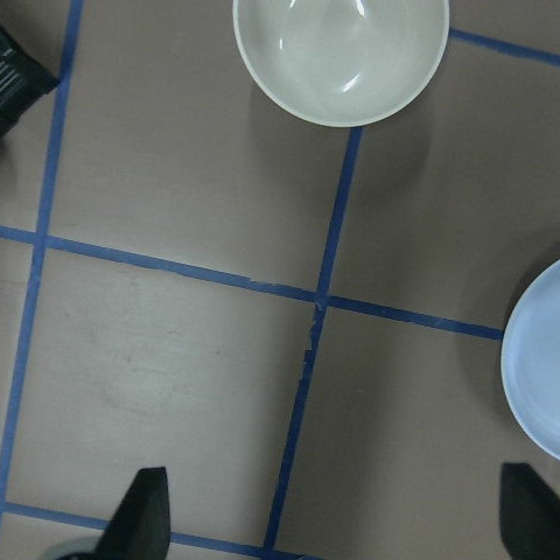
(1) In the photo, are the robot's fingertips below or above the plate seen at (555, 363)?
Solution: Below.
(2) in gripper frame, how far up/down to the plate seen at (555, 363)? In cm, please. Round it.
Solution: Down 5 cm.
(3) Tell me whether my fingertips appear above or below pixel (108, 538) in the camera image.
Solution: Above.
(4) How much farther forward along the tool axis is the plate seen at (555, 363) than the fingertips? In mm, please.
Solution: ~318 mm.
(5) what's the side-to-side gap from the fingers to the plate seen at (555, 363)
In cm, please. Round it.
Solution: Right 22 cm.
